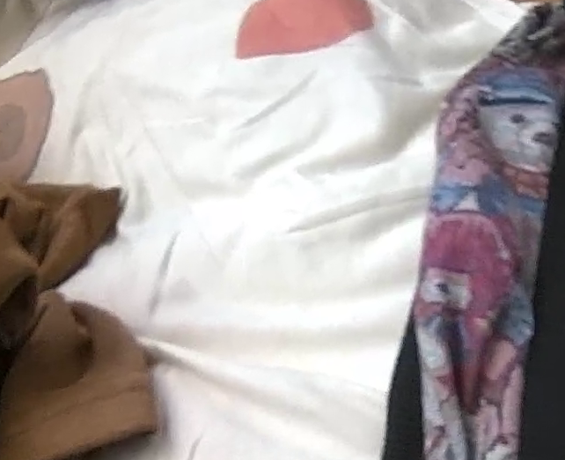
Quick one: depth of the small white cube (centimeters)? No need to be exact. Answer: Small white cube not found.
Find the teddy-bear patterned side panel. Give the pixel, then the depth in centimeters. Answer: column 486, row 206, 19 cm
Does the spot at column 530, row 233 or the spot at column 376, row 85 sit farther from the camera? Answer: The spot at column 376, row 85.
Estimate how far from the lens the spot at column 121, row 234 is. I need it in centimeters. No need to be exact. Answer: Approximately 26 cm.
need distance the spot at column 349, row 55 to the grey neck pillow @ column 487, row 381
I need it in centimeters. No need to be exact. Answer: Not visible.
